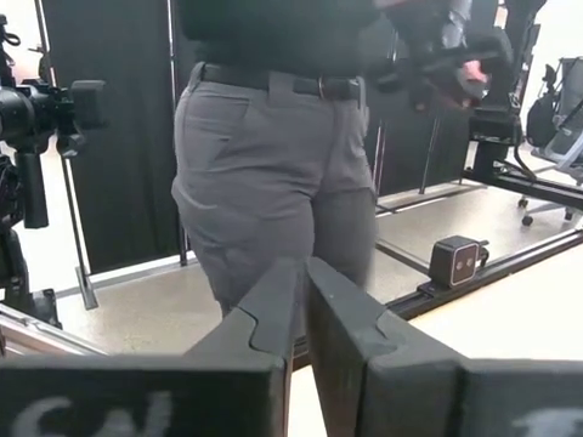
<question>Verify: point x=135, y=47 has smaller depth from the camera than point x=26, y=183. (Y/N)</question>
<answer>N</answer>
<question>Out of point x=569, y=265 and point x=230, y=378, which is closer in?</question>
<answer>point x=230, y=378</answer>
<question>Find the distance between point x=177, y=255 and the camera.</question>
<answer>1.707 m</answer>
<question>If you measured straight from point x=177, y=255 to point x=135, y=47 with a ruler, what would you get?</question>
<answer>0.849 m</answer>
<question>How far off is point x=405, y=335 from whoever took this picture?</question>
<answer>0.067 m</answer>
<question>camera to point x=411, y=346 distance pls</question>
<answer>0.063 m</answer>
